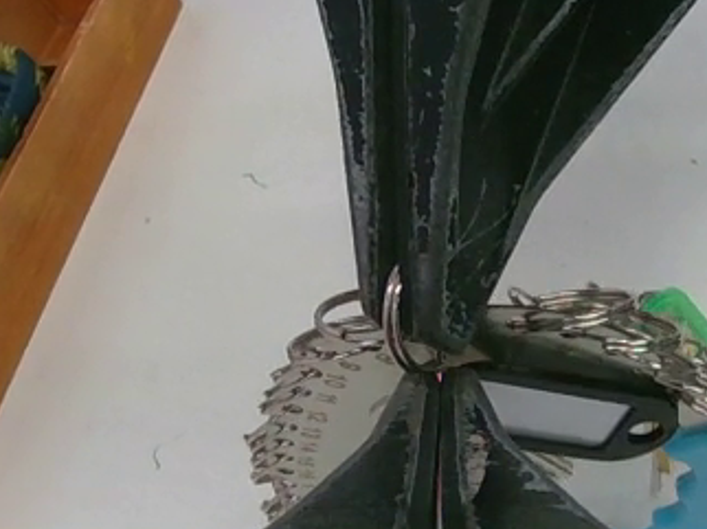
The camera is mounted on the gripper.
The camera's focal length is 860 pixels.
**Question:** I'd like the distance from the camera to the spot at pixel 427,376.
(a) 3.8 centimetres
(b) 13.4 centimetres
(c) 7.1 centimetres
**Answer:** (b)

**Question:** I'd like the distance from the camera to the spot at pixel 7,420.
(a) 39.7 centimetres
(b) 60.5 centimetres
**Answer:** (a)

**Question:** If you measured straight from the spot at pixel 38,383 to the spot at pixel 380,233 with a ruler, what would you get?
(a) 301.2 centimetres
(b) 31.8 centimetres
(c) 142.3 centimetres
(d) 67.3 centimetres
**Answer:** (b)

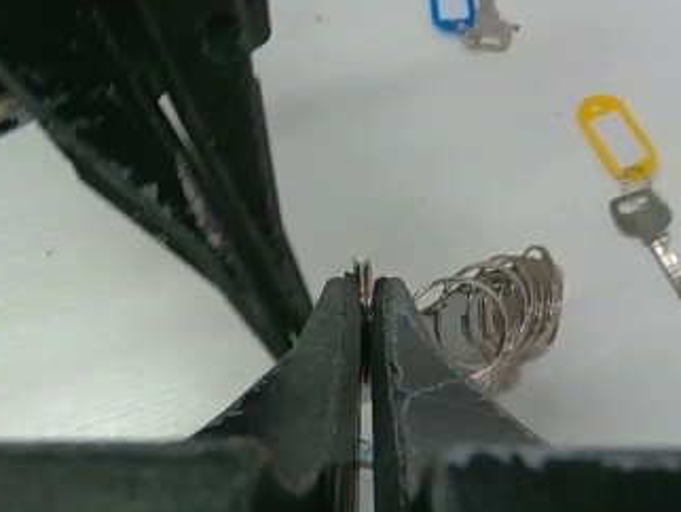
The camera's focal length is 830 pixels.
**Question:** I'd like the distance from the camera to the spot at pixel 597,400.
(a) 55.7 centimetres
(b) 99.2 centimetres
(c) 31.3 centimetres
(d) 176.6 centimetres
**Answer:** (c)

**Question:** I'd like the distance from the camera to the spot at pixel 424,409.
(a) 8.8 centimetres
(b) 15.9 centimetres
**Answer:** (a)

**Question:** If you measured straight from the spot at pixel 428,174 to the spot at pixel 98,377 with a ruler, what would you get?
(a) 28.2 centimetres
(b) 16.0 centimetres
(c) 88.4 centimetres
(d) 49.9 centimetres
**Answer:** (b)

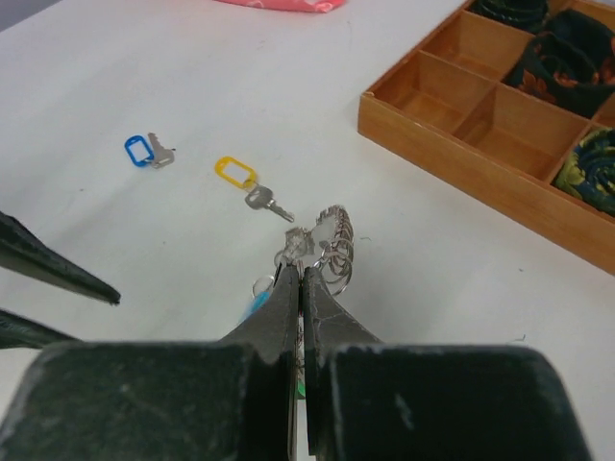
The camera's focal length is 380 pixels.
**Question:** I'd like the distance from the camera to the spot at pixel 526,341.
(a) 43.5 centimetres
(b) 27.1 centimetres
**Answer:** (b)

**Question:** I'd like the distance from the camera to the spot at pixel 459,327.
(a) 92.4 centimetres
(b) 27.9 centimetres
(c) 50.7 centimetres
**Answer:** (b)

**Question:** If you measured straight from the spot at pixel 459,327 to the spot at pixel 576,299 with a ruler, what would you get?
(a) 4.4 centimetres
(b) 9.4 centimetres
**Answer:** (b)

